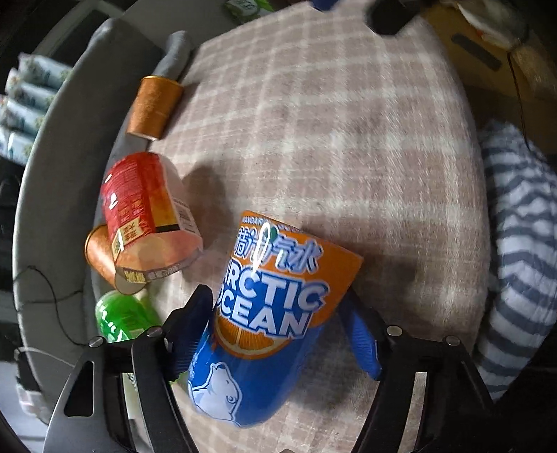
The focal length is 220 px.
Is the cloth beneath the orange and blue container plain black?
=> No, the cloth is light-coloured with a checked pattern.
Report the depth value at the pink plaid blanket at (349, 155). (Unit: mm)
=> 138 mm.
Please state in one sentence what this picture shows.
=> The picture shows a black gripper positioned around an orange and blue drink container on a checked cloth surface, with several other items nearby.
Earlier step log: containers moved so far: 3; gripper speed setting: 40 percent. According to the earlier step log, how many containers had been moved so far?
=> The log states that 3 containers had been moved.
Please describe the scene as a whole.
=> A surface covered with a beige and pinkish checked cloth fills much of the view, with a container labelled "Arctic Ocean" between the dark fingers of a gripper. To its left are a red cylindrical container, a green item and orange-brown cup-like objects, beside a grey padded edge. Striped fabric is visible on the right.
